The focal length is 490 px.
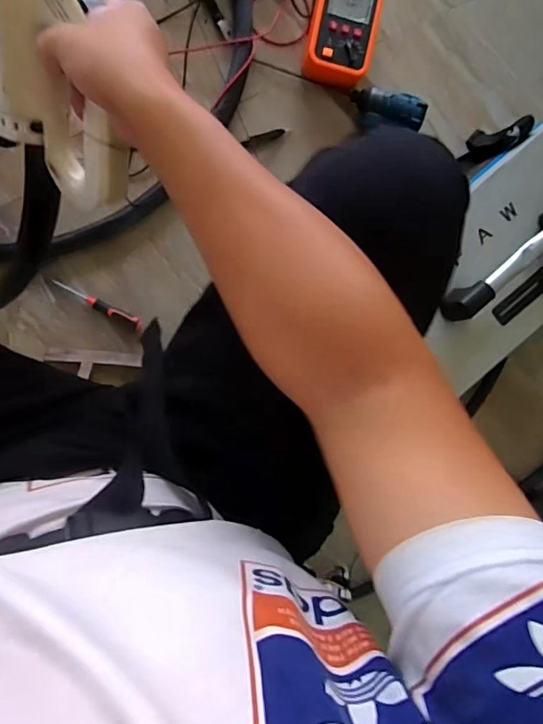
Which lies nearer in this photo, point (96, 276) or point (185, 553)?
point (185, 553)

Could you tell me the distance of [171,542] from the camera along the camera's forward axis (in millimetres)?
301

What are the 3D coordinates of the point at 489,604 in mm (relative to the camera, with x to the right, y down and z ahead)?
(85, 94, 197)

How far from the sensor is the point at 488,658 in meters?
0.191

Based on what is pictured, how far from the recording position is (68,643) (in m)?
0.233

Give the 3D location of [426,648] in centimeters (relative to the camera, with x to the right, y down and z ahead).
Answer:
(6.4, 11.7, 20.8)

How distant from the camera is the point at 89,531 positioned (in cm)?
31.8

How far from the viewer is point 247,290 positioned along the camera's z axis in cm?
28.0

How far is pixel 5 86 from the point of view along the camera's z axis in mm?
358

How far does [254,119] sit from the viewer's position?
0.804 metres

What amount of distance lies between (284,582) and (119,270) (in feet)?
2.189

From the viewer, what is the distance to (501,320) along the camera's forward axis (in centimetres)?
75.2

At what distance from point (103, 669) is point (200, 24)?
0.873 meters

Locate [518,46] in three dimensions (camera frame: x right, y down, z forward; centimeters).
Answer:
(44.7, -57.2, 84.1)

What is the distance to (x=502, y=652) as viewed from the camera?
0.190 m

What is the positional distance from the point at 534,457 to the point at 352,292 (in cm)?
85.5

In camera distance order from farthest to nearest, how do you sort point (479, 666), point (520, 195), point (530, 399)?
point (530, 399) → point (520, 195) → point (479, 666)

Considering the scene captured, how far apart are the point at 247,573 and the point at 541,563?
14.7cm

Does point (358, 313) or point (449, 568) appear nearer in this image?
point (449, 568)

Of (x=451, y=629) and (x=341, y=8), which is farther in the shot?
(x=341, y=8)

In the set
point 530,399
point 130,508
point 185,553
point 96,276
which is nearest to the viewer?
point 185,553

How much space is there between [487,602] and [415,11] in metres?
0.976
